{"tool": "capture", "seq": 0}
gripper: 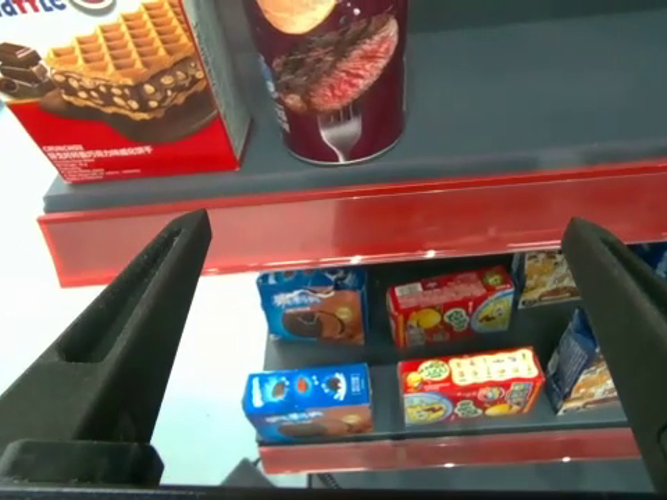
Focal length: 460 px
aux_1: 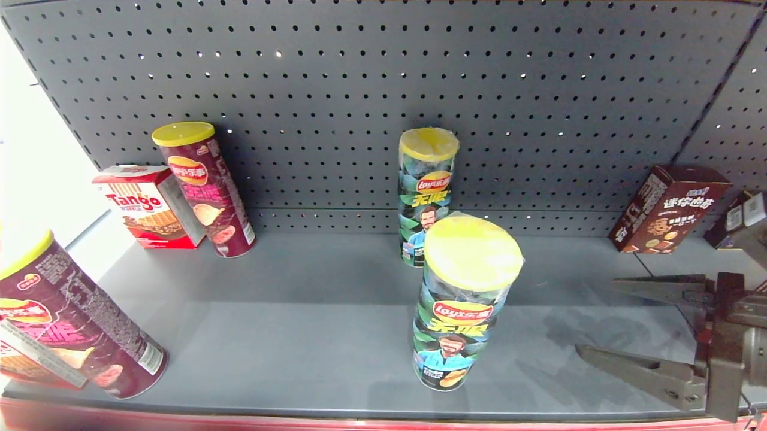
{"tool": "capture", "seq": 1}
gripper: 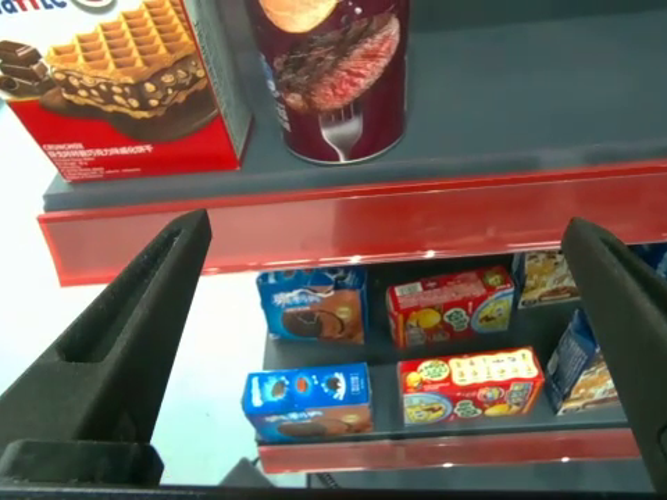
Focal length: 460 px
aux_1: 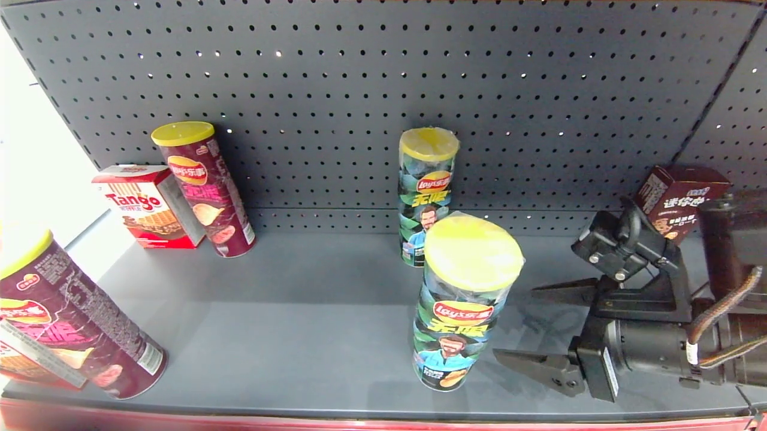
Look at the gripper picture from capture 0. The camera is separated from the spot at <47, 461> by 6.4 centimetres.
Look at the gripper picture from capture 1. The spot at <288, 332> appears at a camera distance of 54.8 centimetres.
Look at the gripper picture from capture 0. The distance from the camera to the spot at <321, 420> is 45.5 centimetres.
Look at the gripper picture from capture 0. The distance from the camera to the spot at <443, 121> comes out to 23.8 centimetres.
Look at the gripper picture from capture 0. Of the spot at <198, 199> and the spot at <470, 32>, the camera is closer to the spot at <198, 199>.
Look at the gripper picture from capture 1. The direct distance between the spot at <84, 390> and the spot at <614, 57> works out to 31.0 centimetres.
